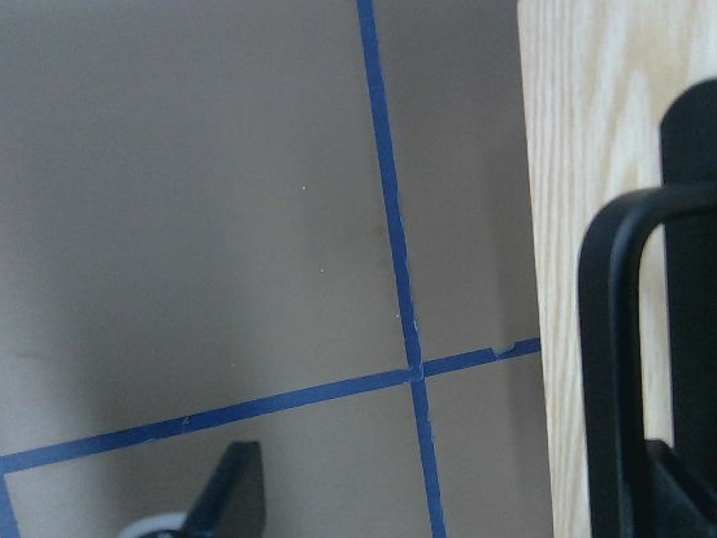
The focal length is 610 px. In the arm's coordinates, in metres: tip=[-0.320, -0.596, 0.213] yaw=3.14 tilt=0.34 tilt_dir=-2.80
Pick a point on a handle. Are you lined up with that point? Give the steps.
Handle: at (611, 429)
Going straight down, the gripper lands at: (315, 342)
Error right in the image ~ 0.028 m
Error up in the image ~ 0.013 m, ignoring height (the point only appears below the landing spot because of the viewpoint)
Image right, in the arm's axes = (cos(yaw), sin(yaw)) = (cos(3.14), sin(3.14)) = (-1.000, 0.002)
Image up, in the arm's axes = (-sin(yaw), cos(yaw)) = (-0.002, -1.000)
Move = error right * image right + error up * image up = 0.028 * (-1.000, 0.002) + 0.013 * (-0.002, -1.000) = (-0.028, -0.013) m
Target = tip + move = (-0.320, -0.596) + (-0.028, -0.013) = (-0.348, -0.609) m
Distance to move = sqrt((-0.028)**2 + (-0.013)**2) = 0.031 m
Lined up (within 0.02 m)? 0.031 >= 0.02, so no
